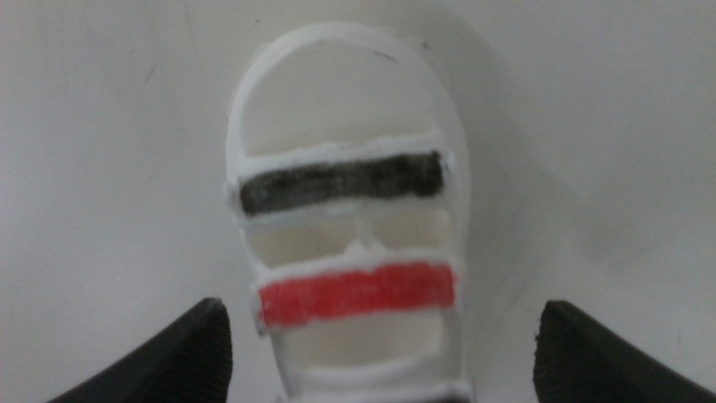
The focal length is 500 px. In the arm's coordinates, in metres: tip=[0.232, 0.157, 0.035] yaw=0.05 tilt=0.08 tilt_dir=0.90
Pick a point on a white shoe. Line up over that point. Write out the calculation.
White shoe: pixel (348, 213)
Spot straight below the gripper: (372, 289)
Error right in the image ≈ -0.008 m
Error up in the image ≈ 0.038 m
Image right, in the arm's axes = (cos(yaw), sin(yaw)) = (cos(0.05), sin(0.05)) = (0.999, 0.050)
Image up, in the arm's axes = (-sin(yaw), cos(yaw)) = (-0.050, 0.999)
Move = error right × image right + error up × image up = -0.008 × (0.999, 0.050) + 0.038 × (-0.050, 0.999) = (-0.010, 0.038) m
Goal = tip + move = (0.232, 0.157) + (-0.010, 0.038) = (0.222, 0.195) m
Distance to move = √((-0.010)² + 0.038²) = 0.039 m
Lined up before the move (within 0.02 m)? 0.039 ≥ 0.02, so no
